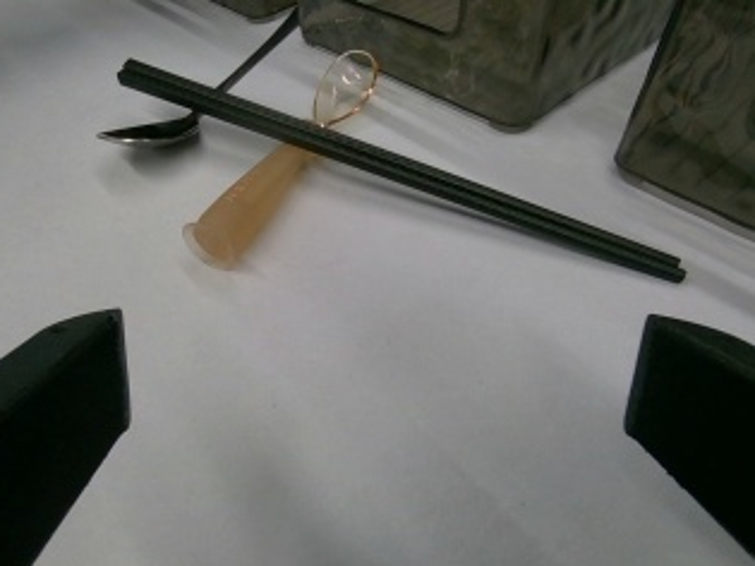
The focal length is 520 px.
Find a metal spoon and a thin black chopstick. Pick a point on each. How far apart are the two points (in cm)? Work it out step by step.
Metal spoon: pixel (159, 135), depth: about 22.9 cm
Thin black chopstick: pixel (142, 77), depth: about 23.0 cm
Offset in the image plane: about 2.7 cm
Depth offset = 23.0 - 22.9 = 0.1 cm
Distance = sqrt(offset in the image plane^2 + depth offset^2) = sqrt(2.7^2 + 0.1^2) = 2.7 cm
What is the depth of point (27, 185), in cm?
23.4
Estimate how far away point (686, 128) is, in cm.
16.6
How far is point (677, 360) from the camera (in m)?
0.078
